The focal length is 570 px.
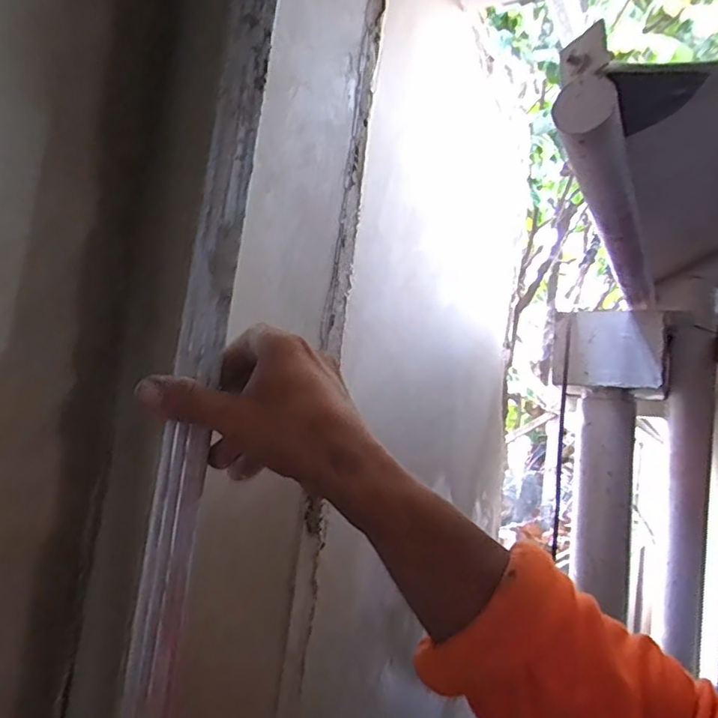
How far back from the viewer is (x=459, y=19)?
898 mm

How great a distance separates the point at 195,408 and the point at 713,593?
1.549m

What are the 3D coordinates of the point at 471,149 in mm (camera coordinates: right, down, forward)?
(222, -415, 1131)

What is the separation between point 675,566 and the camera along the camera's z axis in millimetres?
1186

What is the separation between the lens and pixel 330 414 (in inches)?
12.23

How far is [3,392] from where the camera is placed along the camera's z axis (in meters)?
0.335

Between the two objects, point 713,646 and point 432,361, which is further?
point 713,646

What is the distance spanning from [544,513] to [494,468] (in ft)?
5.003

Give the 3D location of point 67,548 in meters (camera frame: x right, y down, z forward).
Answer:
(-0.190, 0.123, 0.372)

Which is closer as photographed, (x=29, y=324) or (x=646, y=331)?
(x=29, y=324)

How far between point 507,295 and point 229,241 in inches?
38.57

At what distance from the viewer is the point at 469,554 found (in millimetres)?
300

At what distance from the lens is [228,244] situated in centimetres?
36.5

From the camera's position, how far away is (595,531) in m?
1.153

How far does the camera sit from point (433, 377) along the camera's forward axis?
2.851 ft

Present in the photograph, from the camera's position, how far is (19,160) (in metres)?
0.345

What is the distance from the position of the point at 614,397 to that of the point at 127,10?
1.029 meters

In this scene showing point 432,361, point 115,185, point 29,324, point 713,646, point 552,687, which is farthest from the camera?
point 713,646

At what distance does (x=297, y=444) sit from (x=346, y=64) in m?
0.393

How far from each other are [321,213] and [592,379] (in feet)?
2.787

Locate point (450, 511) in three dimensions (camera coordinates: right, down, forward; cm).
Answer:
(4.9, 8.3, 30.9)

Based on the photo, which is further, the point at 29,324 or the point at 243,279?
the point at 243,279

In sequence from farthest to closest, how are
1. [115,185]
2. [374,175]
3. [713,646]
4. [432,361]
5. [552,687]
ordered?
[713,646]
[432,361]
[374,175]
[115,185]
[552,687]
